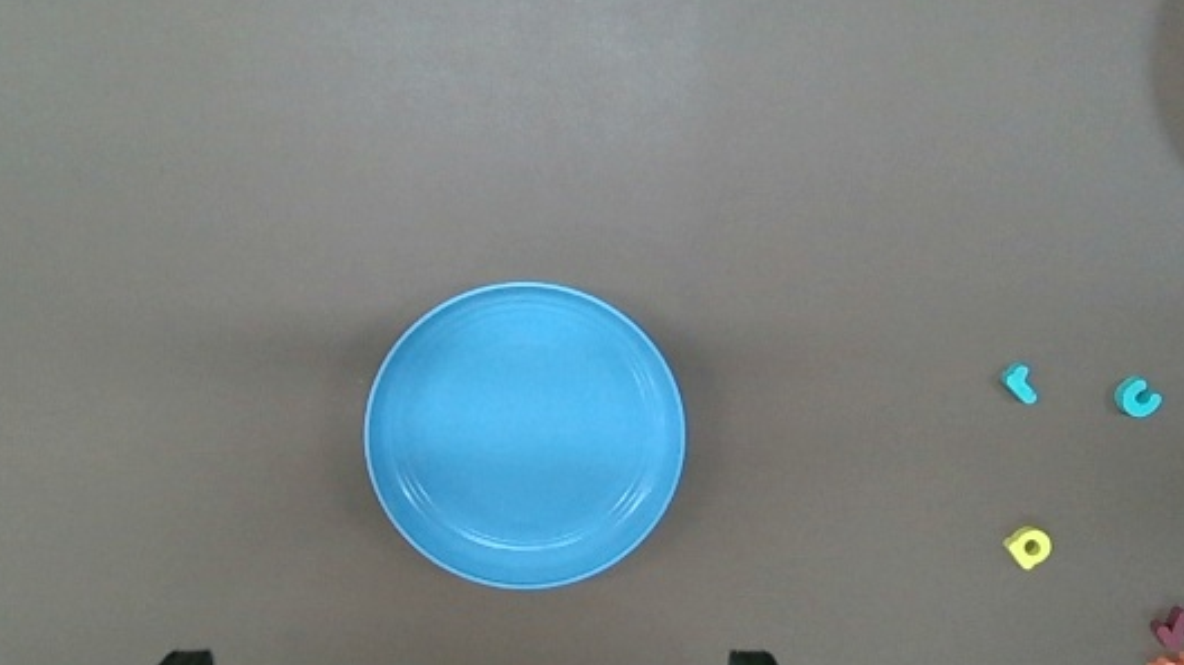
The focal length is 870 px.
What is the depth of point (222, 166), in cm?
52.6
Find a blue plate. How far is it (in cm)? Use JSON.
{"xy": [524, 433], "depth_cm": 55.6}
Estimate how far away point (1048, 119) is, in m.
0.520
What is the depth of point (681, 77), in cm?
51.5
